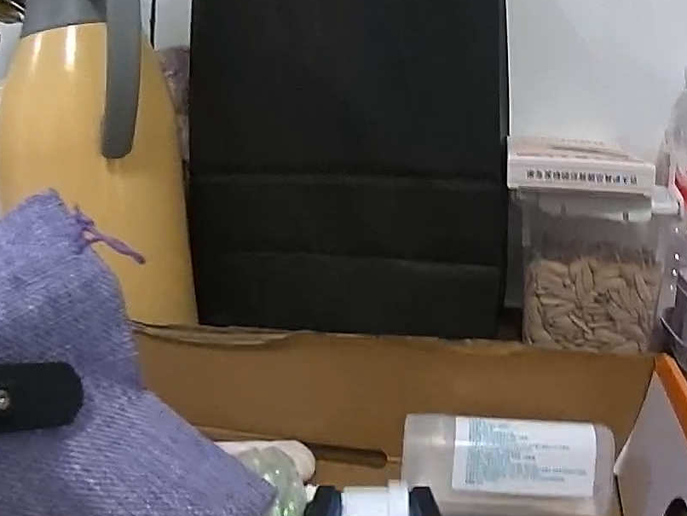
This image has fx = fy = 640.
Input: Does the white label need moving right or left to be centred horizontally in the frame?
Output: Left.
Input: When the black paper bag located at [349, 120] is moved over to the white label, does it end up farther from the camera or closer to it?
Output: Closer.
Input: Is the white label sitting left or right of the black paper bag located at [349, 120] in the photo?
Output: Right.
Input: Say whether the black paper bag located at [349, 120] appears up or down from the white label in the image.
Output: Up.
